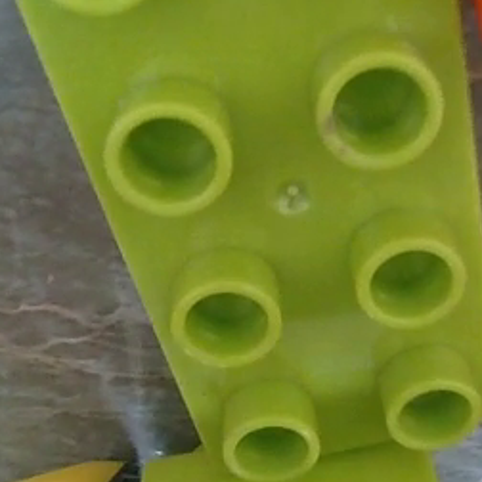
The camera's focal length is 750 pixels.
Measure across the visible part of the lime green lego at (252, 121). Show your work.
Actual span ≈ 3.2 cm
Edges: (82, 156), (466, 78)
Span in the image = √((466 − 82)² + (156 − 78)²) = 392 px
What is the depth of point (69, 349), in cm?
8.1
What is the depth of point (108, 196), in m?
0.064
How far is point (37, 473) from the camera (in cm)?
9.1
